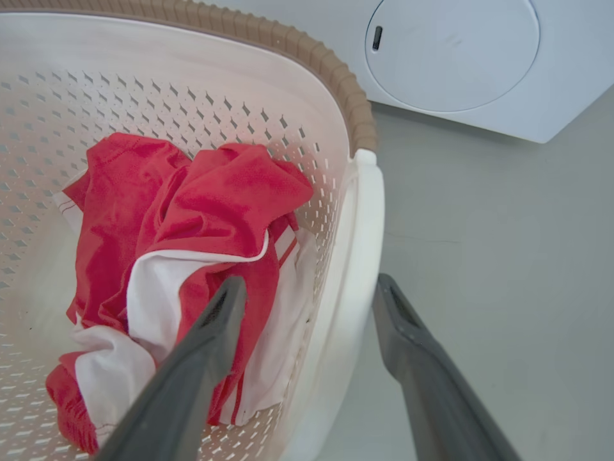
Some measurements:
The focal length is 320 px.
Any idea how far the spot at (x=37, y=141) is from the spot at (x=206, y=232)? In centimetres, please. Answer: Best guess: 19.4 cm.
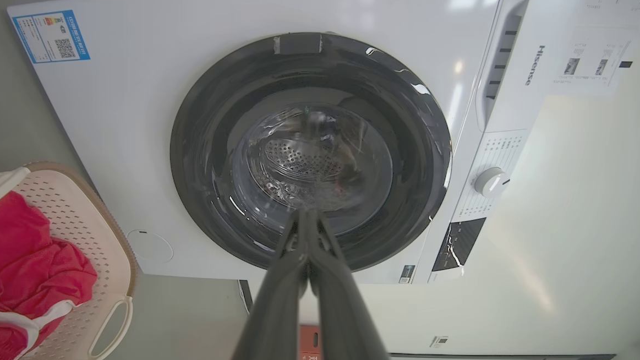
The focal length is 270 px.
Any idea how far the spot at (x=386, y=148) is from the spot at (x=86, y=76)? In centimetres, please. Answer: Best guess: 52.5 cm.
